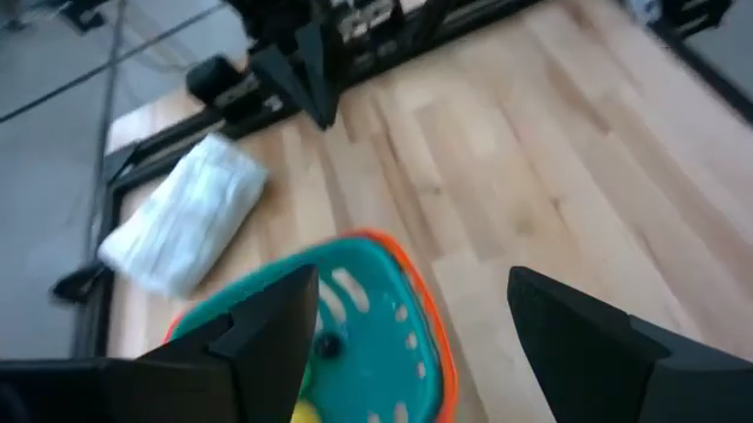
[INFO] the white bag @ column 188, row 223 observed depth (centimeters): 44.4
